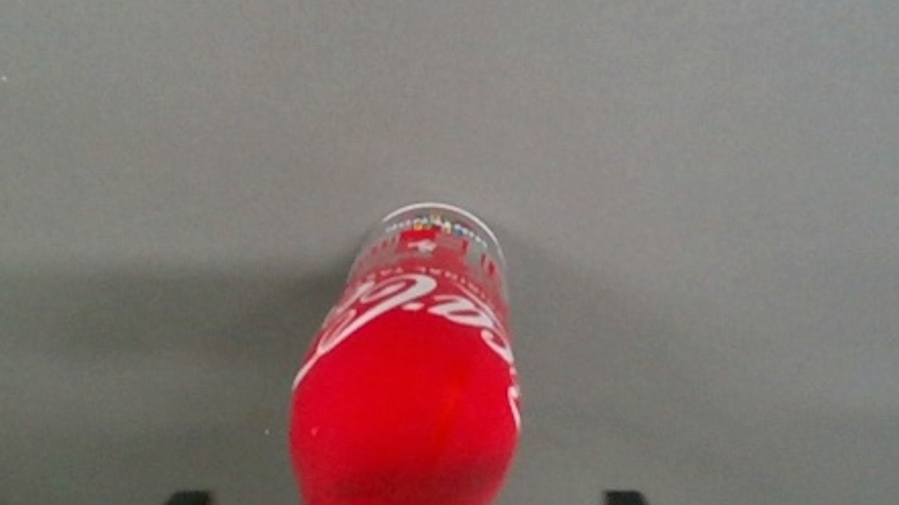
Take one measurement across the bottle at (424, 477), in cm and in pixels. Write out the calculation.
Physical size ≈ 3.6 cm
Opposite edges: (294, 461), (499, 487)
Size in the image = √((499 - 294)² + (487 - 461)²) = 207 px
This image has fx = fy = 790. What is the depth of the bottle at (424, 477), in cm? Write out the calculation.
Depth = focal length · physical size / size in the image = 790 · 3.6 / 207 = 13.7 cm
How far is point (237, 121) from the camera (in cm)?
26.9
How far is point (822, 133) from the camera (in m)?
0.270
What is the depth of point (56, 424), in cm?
29.8
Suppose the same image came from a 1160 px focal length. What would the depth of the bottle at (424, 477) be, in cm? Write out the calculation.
Depth = focal length · physical size / size in the image = 1160 · 3.6 / 207 = 20.2 cm
